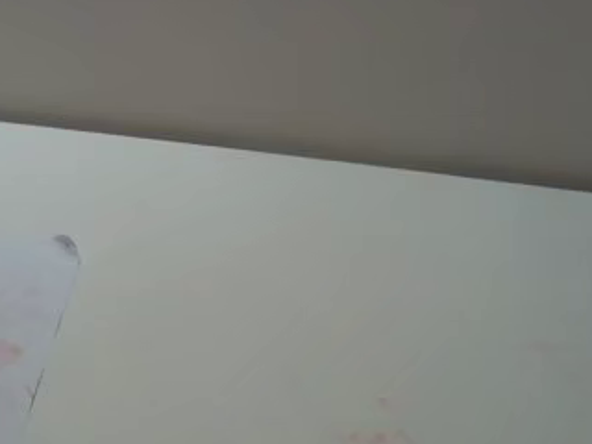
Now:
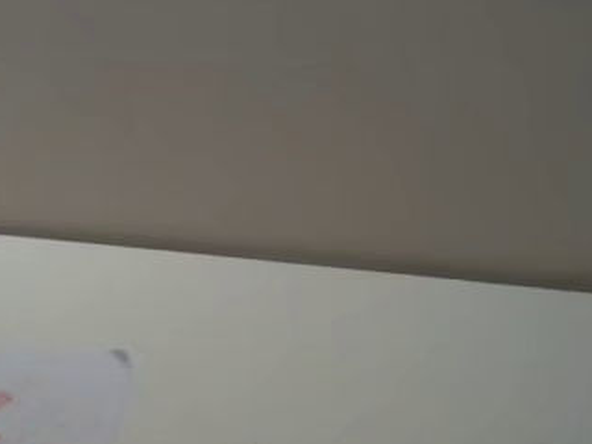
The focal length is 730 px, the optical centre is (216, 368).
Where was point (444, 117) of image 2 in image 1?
out of view
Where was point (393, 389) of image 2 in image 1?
[373, 281]
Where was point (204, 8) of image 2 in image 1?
out of view
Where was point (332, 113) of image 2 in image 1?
out of view
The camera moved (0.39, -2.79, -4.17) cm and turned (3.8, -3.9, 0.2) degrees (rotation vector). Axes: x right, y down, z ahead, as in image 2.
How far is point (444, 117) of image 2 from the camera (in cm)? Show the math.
Same point in image 1: out of view, so can't triangulate
Estimated depth ≈ 37.1 cm
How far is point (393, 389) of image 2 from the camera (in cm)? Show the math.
Same point in image 1: (373, 281)
Lens distortion: small
Without the rotation = (373, 281) rotated by (-3.8, 3.9, -0.2) degrees = (425, 328)
Shift in y = 328 - 389 = -61 px
Pixels from centre = 328 - 368 = -40 px
Depth = (focal length · move down - pixels from centre · move ahead) / shift = (730 · (-2.79) - (-40) · (-4.17)) / (-61) = (-2036.7 - 166.8) / (-61) = -2203.5 / (-61) = 36.1 cm
